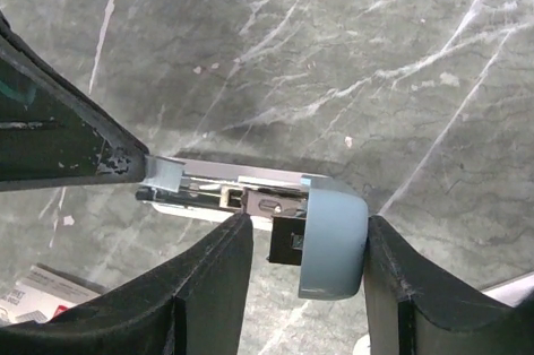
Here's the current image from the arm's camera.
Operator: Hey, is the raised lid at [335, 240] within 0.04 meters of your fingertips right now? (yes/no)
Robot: Yes.
